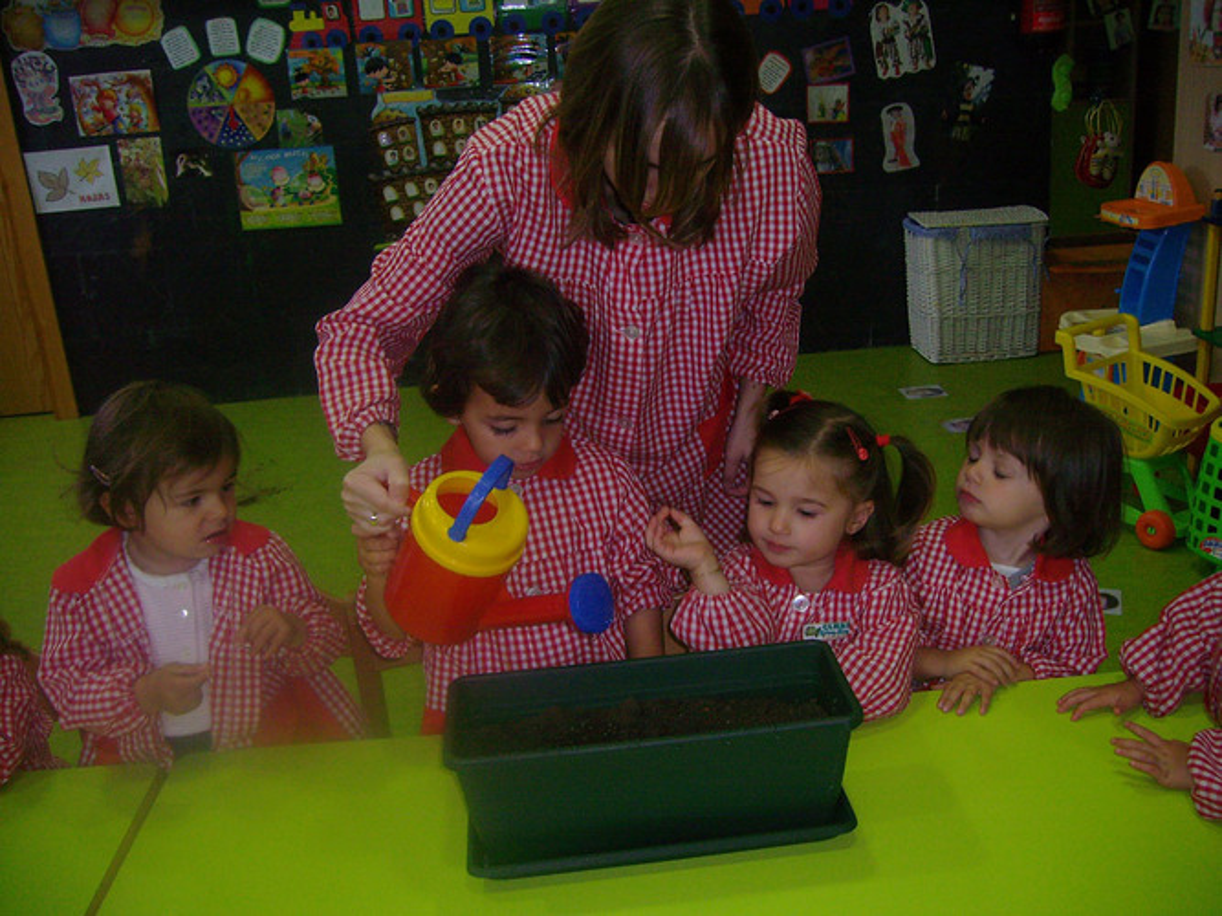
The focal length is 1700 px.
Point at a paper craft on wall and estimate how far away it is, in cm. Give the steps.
Position in the image: (288, 187)
Endpoints: (239, 187), (338, 189)
Span in the image = sqrt((338 - 239)^2 + (189 - 187)^2) = 99 px
Real span: about 28.1 cm
Distance = focal length * real span / span in the image = 1700 * 28.1 / 99 = 482.5 cm
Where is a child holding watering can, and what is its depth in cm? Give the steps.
Position in the image: (552, 477)
Endpoints: (508, 268), (526, 667)
Span in the image = sqrt((526 - 508)^2 + (667 - 268)^2) = 399 px
Real span: about 50.3 cm
Distance = focal length * real span / span in the image = 1700 * 50.3 / 399 = 214.3 cm
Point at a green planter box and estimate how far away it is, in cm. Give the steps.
Position in the image: (651, 768)
Endpoints: (464, 786), (860, 720)
Span in the image = sqrt((860 - 464)^2 + (786 - 720)^2) = 401 px
Real span: about 39.5 cm
Distance = focal length * real span / span in the image = 1700 * 39.5 / 401 = 167.5 cm
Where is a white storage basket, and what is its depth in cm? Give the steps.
Position in the image: (975, 283)
Endpoints: (960, 361), (988, 209)
Span in the image = sqrt((988 - 960)^2 + (361 - 209)^2) = 155 px
Real span: about 44.5 cm
Distance = focal length * real span / span in the image = 1700 * 44.5 / 155 = 488.1 cm
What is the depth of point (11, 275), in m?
4.811
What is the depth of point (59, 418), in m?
5.018
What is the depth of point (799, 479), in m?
2.154
